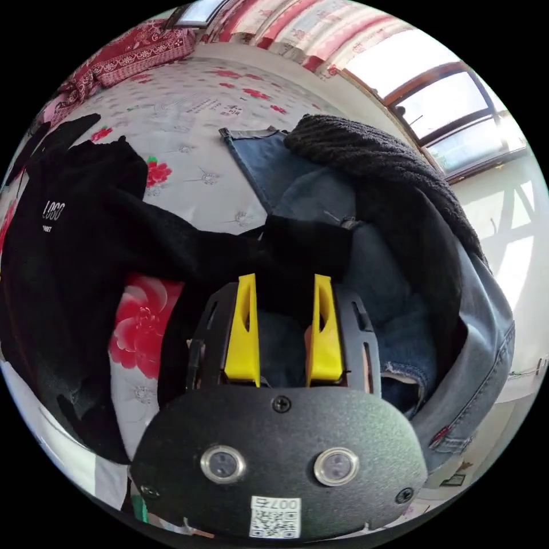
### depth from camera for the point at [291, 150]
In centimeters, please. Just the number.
31.9

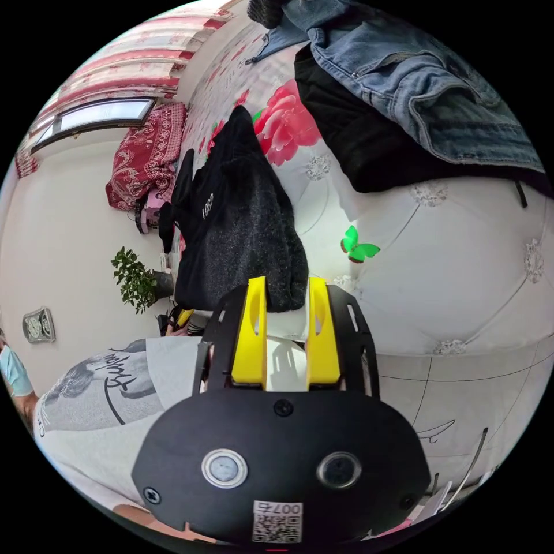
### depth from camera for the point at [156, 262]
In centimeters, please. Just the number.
123.9

